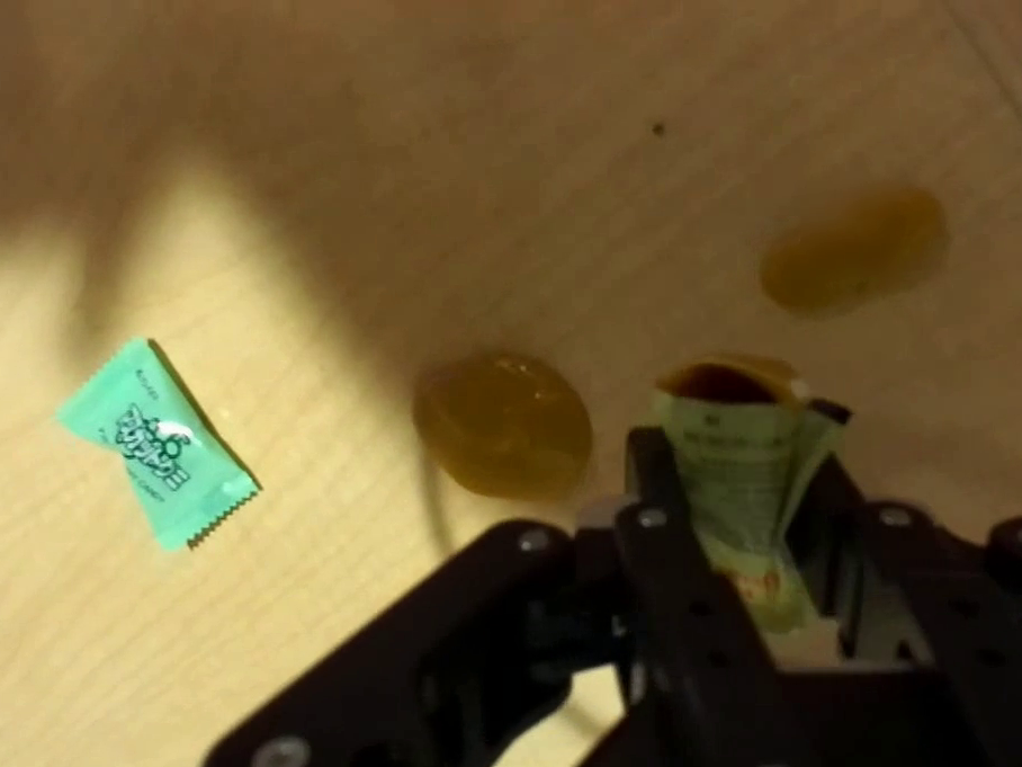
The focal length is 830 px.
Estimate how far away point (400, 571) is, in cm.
23.4
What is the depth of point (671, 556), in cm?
11.7
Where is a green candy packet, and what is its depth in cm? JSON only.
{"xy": [159, 446], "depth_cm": 24.0}
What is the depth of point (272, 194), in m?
0.226
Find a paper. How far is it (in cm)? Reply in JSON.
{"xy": [738, 497], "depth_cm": 15.1}
